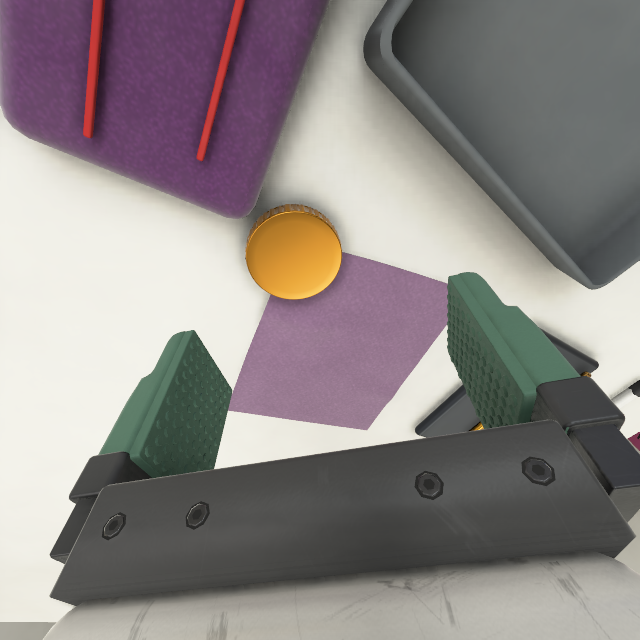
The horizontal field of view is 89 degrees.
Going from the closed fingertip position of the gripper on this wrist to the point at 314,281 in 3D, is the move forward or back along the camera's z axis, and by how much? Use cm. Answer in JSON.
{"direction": "forward", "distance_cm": 7.4}

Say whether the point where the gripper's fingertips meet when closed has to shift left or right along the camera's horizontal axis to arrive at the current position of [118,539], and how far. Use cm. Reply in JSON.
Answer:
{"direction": "left", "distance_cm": 4.1}

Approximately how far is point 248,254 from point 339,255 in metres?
0.054

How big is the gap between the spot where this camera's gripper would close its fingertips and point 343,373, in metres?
0.148

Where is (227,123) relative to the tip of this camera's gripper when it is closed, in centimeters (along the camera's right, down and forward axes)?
(-4.3, -9.3, 1.1)

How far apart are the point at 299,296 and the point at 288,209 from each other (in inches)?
2.17

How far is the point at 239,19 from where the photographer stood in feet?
0.395

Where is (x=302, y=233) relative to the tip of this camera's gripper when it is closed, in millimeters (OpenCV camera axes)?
(-12, -57, 55)

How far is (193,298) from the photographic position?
21.7cm

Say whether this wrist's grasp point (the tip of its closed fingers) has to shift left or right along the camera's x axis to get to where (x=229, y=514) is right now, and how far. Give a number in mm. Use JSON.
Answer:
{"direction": "left", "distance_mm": 19}

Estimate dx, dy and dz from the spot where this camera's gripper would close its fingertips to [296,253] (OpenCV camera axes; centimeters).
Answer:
(-1.6, -4.7, 6.1)

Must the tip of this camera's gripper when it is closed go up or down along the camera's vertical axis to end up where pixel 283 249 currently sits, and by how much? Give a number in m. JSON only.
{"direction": "up", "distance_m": 0.049}

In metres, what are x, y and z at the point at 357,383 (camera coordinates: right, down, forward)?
(0.032, 0.055, 0.283)

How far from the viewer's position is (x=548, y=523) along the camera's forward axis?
4.8 centimetres

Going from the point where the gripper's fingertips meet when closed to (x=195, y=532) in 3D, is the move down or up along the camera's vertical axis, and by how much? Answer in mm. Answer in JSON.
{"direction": "down", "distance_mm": 31}

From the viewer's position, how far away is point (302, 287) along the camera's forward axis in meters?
0.206

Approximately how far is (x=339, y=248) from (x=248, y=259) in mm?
54

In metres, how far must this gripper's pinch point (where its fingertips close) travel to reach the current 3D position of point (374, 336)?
0.129

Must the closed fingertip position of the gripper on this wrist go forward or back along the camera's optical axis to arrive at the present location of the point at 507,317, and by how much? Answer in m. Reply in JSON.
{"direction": "back", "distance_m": 0.040}

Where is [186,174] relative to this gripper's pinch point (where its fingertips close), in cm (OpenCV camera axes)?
(-6.4, -7.6, 2.0)
